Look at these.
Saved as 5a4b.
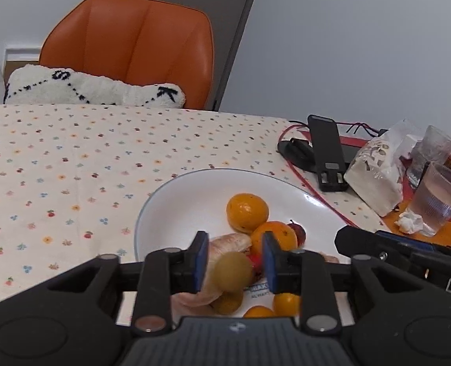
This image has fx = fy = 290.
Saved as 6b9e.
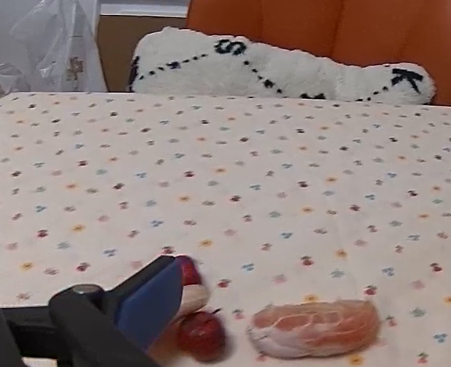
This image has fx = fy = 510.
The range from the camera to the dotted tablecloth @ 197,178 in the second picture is 0.39 meters.
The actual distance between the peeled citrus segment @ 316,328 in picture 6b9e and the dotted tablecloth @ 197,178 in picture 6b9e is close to 0.18 meters.
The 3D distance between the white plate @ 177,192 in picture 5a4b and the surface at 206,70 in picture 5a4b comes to 0.47 meters.
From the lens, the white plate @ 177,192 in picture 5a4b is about 0.26 meters away.
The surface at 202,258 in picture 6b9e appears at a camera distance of 0.32 meters.
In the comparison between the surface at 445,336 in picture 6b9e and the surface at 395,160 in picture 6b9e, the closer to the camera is the surface at 445,336 in picture 6b9e.
